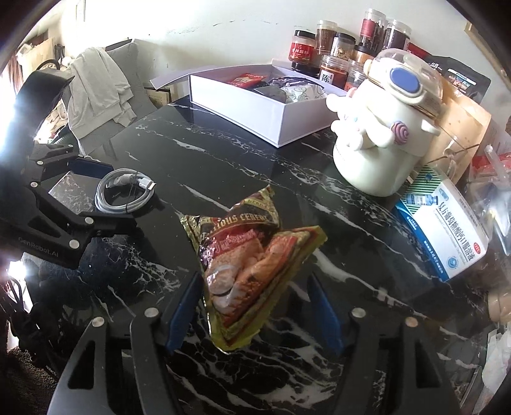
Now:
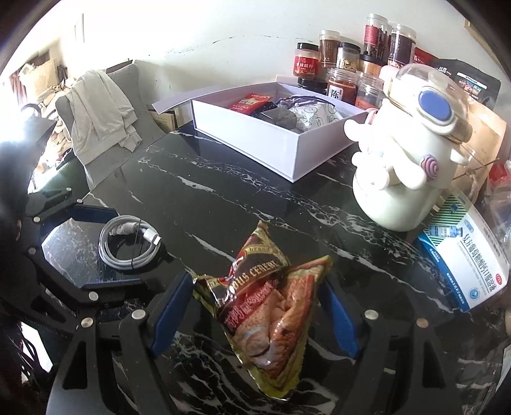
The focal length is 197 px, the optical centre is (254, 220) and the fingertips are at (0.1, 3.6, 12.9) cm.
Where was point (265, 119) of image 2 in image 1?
[257, 93]
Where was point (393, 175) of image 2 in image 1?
[367, 138]
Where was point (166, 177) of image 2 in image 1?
[162, 140]
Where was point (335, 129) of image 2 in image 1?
[320, 104]
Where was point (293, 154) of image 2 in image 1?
[279, 122]
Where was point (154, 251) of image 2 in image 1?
[148, 197]
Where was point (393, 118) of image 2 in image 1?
[370, 92]
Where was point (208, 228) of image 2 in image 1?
[198, 180]
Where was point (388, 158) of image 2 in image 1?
[362, 123]
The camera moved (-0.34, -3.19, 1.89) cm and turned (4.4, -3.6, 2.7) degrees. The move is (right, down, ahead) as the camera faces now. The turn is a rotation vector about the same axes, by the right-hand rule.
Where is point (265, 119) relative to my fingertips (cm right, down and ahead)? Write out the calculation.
Same point in image 1: (257, 93)
Lens distortion: too large to triangulate
Depth ≈ 28.0 cm
Right of the camera ≈ 1.7 cm
Down from the camera ≈ -15.9 cm
Offset = (right, down, depth) - fingertips = (1.7, -15.9, 28.0) - (0.1, 3.6, 12.9) = (1.6, -19.5, 15.1) cm
Is that point where the fingertips would close? no
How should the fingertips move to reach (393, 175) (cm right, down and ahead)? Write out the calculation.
Same point in image 1: (367, 138)
Lens distortion: too large to triangulate
Depth ≈ 12.3 cm
Right of the camera ≈ 11.0 cm
Down from the camera ≈ -3.5 cm
Offset = (right, down, depth) - fingertips = (11.0, -3.5, 12.3) - (0.1, 3.6, 12.9) = (10.9, -7.1, -0.6) cm
Is that point where the fingertips would close? no
